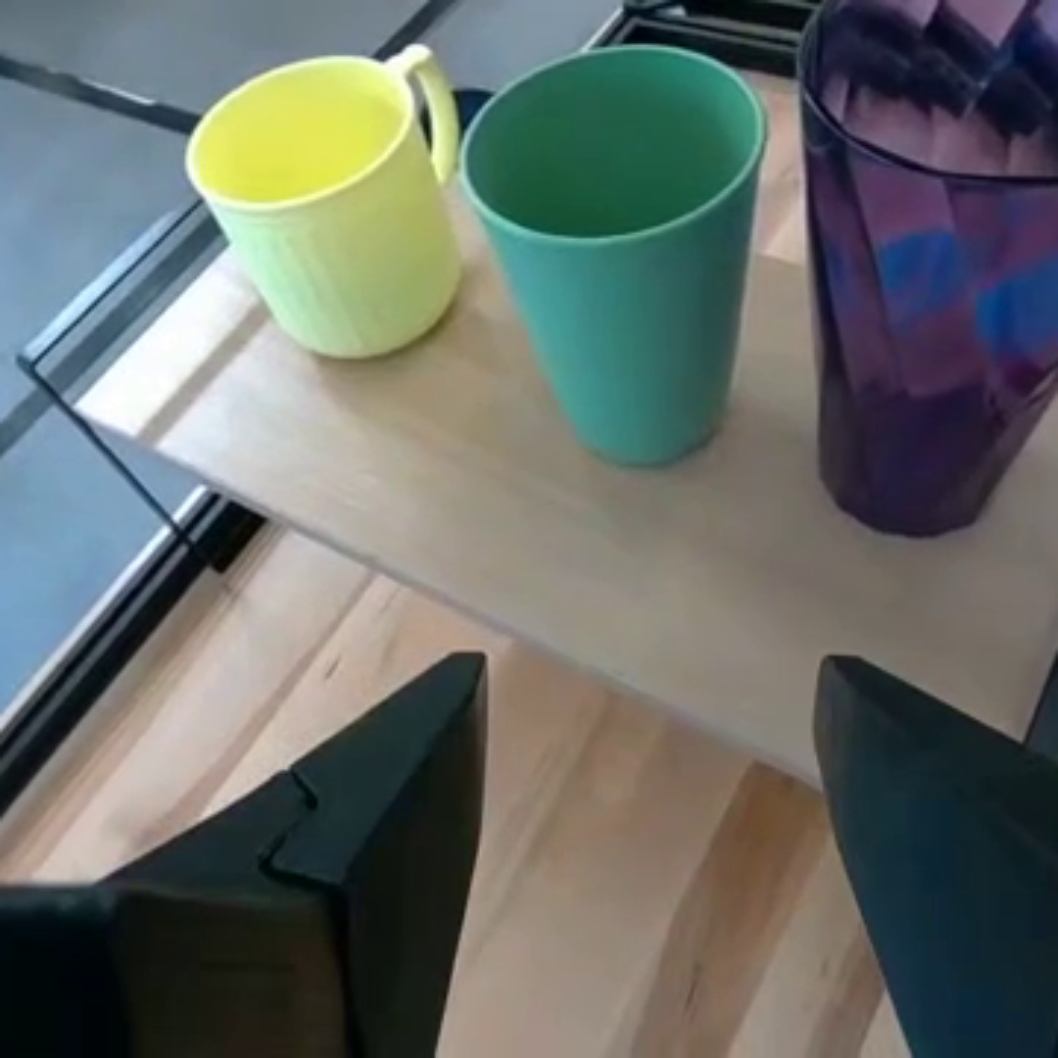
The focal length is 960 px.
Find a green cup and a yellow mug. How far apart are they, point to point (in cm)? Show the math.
Green cup: at (621, 251), depth ≈ 24.7 cm
Yellow mug: at (336, 201), depth ≈ 32.8 cm
Gap across the image ≈ 10.4 cm
Depth gap = 32.8 − 24.7 = 8.1 cm
Straight-line distance = √(gap across the image² + depth gap²) = √(10.4² + 8.1²) = 13.2 cm
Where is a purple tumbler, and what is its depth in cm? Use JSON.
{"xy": [974, 280], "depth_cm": 21.4}
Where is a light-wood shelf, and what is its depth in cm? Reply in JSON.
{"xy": [489, 504], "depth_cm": 35.8}
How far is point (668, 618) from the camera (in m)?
0.323
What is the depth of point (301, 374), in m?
0.407
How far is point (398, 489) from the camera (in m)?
0.367
